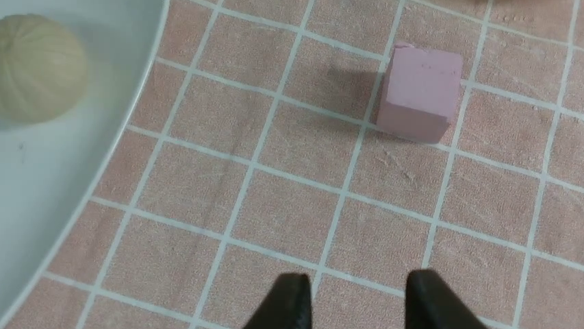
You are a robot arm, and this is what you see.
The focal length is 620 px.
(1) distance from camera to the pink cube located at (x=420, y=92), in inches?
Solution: The depth is 11.5 inches.
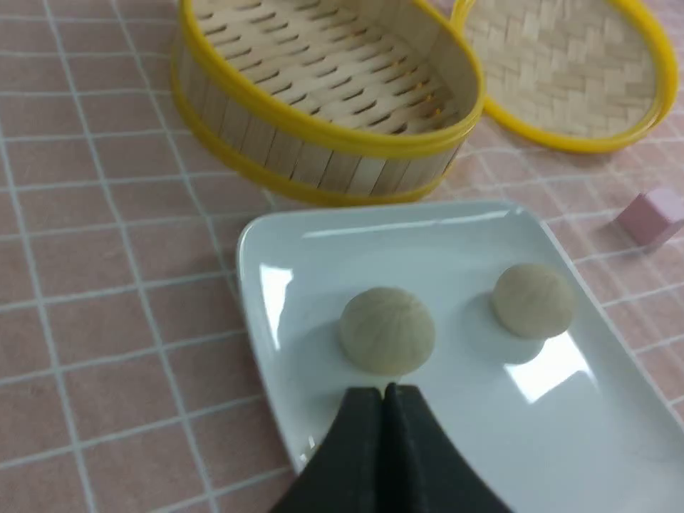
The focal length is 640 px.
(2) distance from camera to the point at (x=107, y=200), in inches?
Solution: The depth is 14.8 inches.
